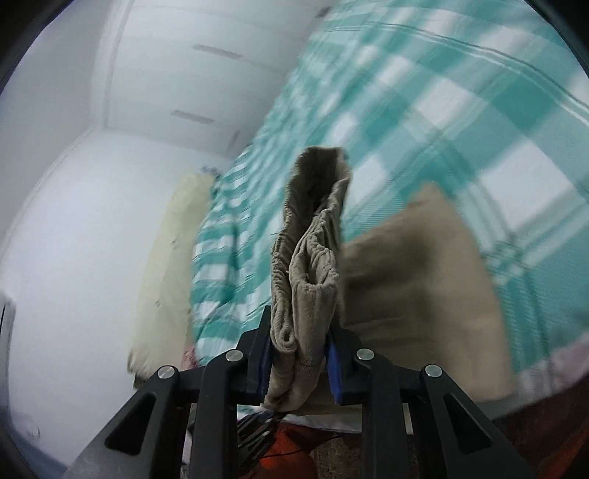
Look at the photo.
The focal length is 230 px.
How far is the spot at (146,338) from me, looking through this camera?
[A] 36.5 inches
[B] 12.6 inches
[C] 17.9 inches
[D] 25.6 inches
[A] 36.5 inches
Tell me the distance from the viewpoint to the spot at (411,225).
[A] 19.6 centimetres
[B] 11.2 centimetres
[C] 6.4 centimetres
[A] 19.6 centimetres
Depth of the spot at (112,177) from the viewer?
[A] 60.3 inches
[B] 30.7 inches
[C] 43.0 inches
[A] 60.3 inches
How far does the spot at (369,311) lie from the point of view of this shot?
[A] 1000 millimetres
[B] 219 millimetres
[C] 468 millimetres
[B] 219 millimetres
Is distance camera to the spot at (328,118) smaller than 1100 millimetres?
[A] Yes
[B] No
[A] Yes
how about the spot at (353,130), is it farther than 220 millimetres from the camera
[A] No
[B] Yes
[B] Yes
